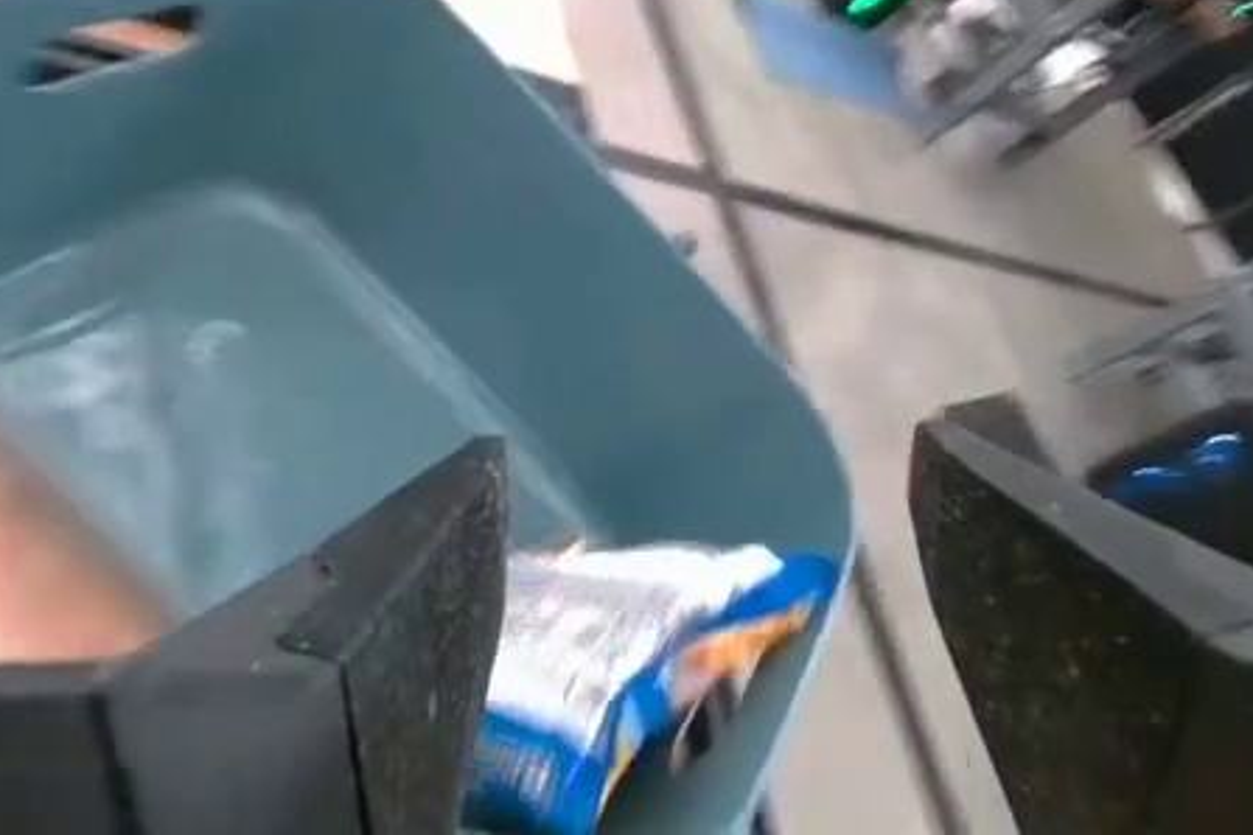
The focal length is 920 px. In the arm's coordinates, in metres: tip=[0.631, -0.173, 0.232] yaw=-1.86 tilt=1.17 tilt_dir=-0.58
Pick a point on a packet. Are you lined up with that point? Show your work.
Packet: at (643, 626)
Spot straight below the gripper: below the image
Offset right in the image ≈ 0.084 m
Offset up in the image ≈ 0.048 m
Image right, in the arm's axes = (cos(yaw), sin(yaw)) = (cos(-1.86), sin(-1.86)) = (-0.285, -0.958)
Image up, in the arm's axes = (-sin(yaw), cos(yaw)) = (0.958, -0.285)
Move = offset right × image right + offset up × image up = 0.084 × (-0.285, -0.958) + 0.048 × (0.958, -0.285) = (0.022, -0.094) m
Target = tip + move = (0.631, -0.173) + (0.022, -0.094) = (0.653, -0.267) m
Distance to move = √(0.022² + (-0.094)²) = 0.097 m
Lined up (within 0.02 m)? 0.097 ≥ 0.02, so no
